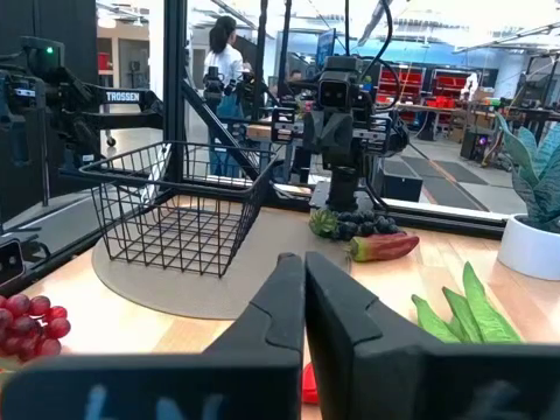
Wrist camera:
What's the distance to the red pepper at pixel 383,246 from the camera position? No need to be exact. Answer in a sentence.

The red pepper at pixel 383,246 appears at a camera distance of 23 in.

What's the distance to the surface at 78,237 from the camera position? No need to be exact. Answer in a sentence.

The surface at 78,237 appears at a camera distance of 21 in.

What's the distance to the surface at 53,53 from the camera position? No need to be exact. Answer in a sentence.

The surface at 53,53 appears at a camera distance of 28 in.

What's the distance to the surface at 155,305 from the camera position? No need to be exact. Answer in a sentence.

The surface at 155,305 appears at a camera distance of 16 in.

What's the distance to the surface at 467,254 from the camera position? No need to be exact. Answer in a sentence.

The surface at 467,254 appears at a camera distance of 25 in.

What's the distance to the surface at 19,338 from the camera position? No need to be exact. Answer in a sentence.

The surface at 19,338 appears at a camera distance of 12 in.

